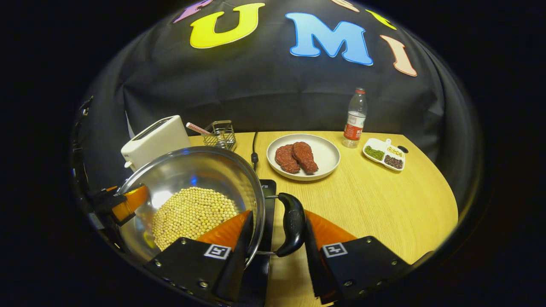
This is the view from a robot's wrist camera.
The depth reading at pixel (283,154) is 36.3cm.
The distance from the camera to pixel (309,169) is 32.2cm.
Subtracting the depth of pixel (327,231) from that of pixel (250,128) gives 45.4cm.
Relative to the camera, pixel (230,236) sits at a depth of 8.7cm.
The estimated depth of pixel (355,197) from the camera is 25.7cm.
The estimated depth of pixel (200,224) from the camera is 16.9cm.
